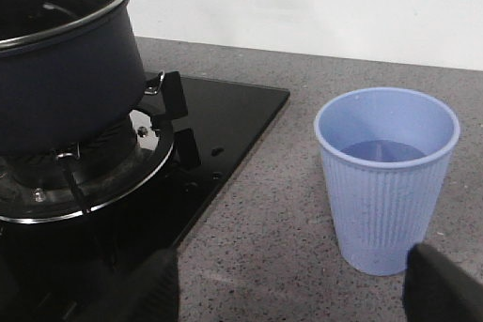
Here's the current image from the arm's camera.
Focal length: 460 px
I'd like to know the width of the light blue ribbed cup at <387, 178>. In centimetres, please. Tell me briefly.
Looks like 7.5cm.

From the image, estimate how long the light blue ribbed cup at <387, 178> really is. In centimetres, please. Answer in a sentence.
I'd say 11.9cm.

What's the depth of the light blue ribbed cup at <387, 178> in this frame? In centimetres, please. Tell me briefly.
About 24.4cm from the camera.

